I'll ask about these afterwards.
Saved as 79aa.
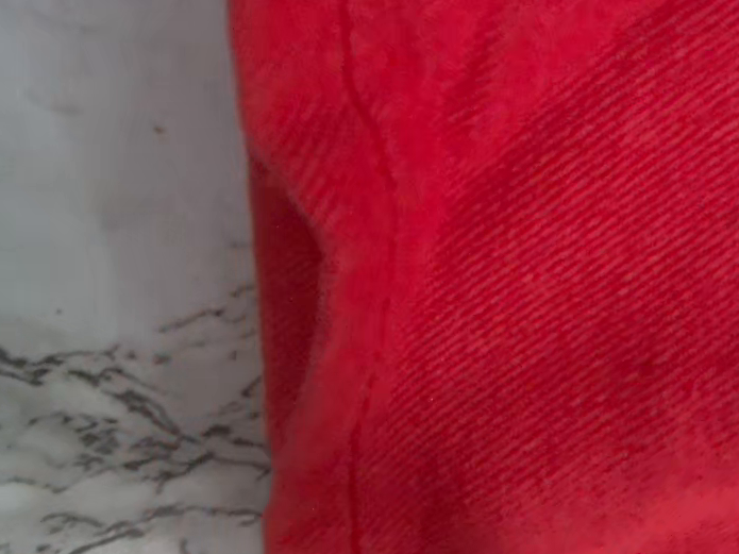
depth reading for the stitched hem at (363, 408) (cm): 10.3
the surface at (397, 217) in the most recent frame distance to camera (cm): 9.2
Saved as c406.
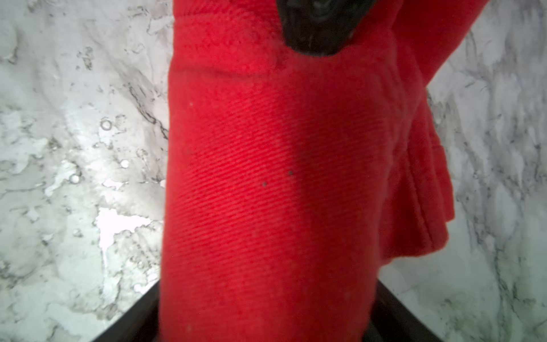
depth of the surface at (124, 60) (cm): 10.2
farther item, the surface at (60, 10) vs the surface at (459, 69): surface at (459, 69)
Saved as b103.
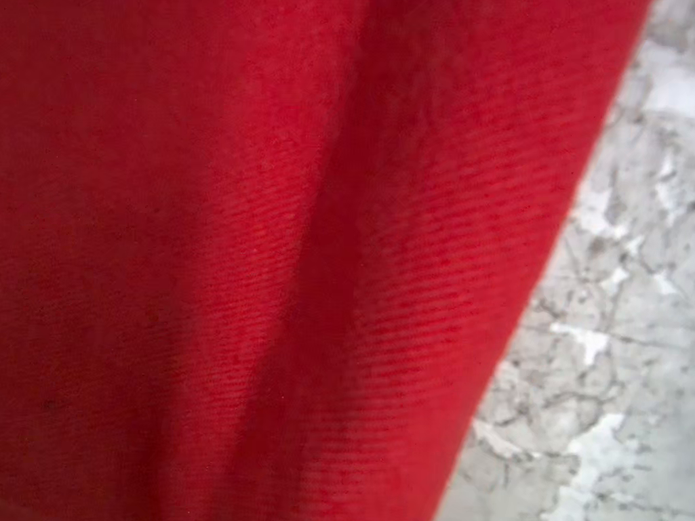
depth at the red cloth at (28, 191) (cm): 8.5
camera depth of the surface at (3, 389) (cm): 8.6
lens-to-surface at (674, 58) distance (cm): 9.4
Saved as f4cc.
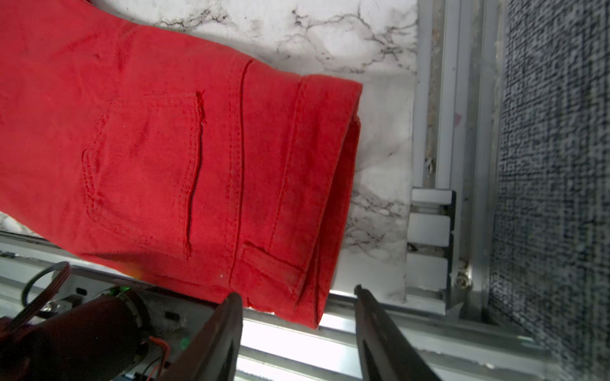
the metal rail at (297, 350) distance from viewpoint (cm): 16.9
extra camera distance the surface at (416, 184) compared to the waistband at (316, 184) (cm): 3.0
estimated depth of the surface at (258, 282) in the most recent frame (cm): 15.4
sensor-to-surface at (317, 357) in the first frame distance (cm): 9.7
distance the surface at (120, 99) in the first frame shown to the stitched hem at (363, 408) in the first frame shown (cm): 5.1
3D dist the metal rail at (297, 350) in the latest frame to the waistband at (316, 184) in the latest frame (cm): 12.8
